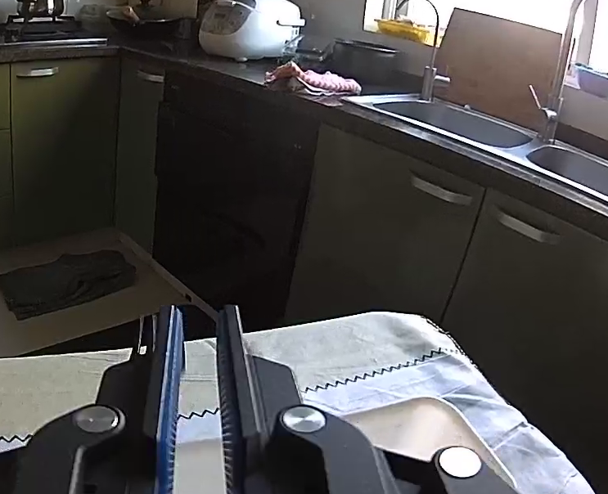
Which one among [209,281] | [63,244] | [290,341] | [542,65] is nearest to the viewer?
[290,341]

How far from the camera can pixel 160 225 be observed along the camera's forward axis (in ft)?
5.300

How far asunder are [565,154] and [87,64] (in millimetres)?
1439

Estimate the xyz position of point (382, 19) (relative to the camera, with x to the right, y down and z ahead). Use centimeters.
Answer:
(28.2, -72.5, 151.4)

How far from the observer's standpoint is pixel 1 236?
1.504 m

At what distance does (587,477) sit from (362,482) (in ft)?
3.335

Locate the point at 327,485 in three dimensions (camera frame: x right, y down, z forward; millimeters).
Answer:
(5, 36, 71)

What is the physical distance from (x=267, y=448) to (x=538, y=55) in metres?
1.368

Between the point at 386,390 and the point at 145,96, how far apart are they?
134.6cm

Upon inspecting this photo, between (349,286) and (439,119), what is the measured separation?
1.641ft

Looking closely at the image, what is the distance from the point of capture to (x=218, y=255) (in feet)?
4.733

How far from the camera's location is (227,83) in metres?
1.214

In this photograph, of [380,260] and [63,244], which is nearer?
[380,260]

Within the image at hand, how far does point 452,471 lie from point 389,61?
147.9 centimetres

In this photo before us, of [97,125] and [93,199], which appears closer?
[97,125]

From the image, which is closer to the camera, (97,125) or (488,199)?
(488,199)

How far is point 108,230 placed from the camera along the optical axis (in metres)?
1.850

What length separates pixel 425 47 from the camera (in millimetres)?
1426

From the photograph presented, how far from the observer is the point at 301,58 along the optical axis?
4.886ft

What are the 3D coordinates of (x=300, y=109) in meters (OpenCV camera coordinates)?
(-0.002, -0.300, 1.080)

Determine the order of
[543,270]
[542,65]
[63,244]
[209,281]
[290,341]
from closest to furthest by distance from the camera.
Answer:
[290,341]
[543,270]
[542,65]
[209,281]
[63,244]

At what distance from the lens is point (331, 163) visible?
1.078m

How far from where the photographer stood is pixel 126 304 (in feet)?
5.143
